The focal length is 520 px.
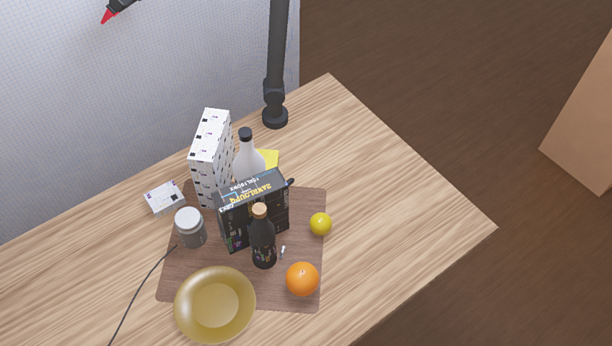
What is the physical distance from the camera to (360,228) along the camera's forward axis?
132.5 centimetres

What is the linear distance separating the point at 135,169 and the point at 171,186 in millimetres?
357

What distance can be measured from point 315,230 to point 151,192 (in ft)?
1.43

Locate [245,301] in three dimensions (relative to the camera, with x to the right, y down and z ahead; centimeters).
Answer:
(-13.8, 29.5, 119.5)

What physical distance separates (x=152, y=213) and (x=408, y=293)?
2.188ft

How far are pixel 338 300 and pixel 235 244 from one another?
276 millimetres

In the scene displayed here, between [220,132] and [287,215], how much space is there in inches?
10.00

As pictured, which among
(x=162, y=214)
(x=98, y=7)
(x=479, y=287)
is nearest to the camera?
(x=98, y=7)

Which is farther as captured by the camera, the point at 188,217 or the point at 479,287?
the point at 479,287

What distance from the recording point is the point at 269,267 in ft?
4.11

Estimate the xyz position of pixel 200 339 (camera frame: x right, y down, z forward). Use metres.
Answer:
(-0.229, 0.364, 1.140)

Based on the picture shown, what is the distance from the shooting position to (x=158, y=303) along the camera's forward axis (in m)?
1.20

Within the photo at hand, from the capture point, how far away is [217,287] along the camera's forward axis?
4.004ft

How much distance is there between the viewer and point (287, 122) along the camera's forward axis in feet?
4.98

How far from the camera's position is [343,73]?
288.4cm

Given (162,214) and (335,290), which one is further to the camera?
(162,214)

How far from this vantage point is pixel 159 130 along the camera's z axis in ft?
5.25

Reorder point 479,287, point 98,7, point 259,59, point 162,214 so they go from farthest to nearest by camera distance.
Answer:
point 479,287 > point 259,59 > point 162,214 > point 98,7

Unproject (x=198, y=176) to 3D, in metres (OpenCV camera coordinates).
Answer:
(-0.252, 0.008, 1.230)

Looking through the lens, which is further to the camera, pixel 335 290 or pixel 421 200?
pixel 421 200

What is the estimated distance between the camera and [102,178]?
1.59 metres

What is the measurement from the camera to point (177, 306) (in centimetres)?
118.3

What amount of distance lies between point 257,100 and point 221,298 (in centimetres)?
80.4
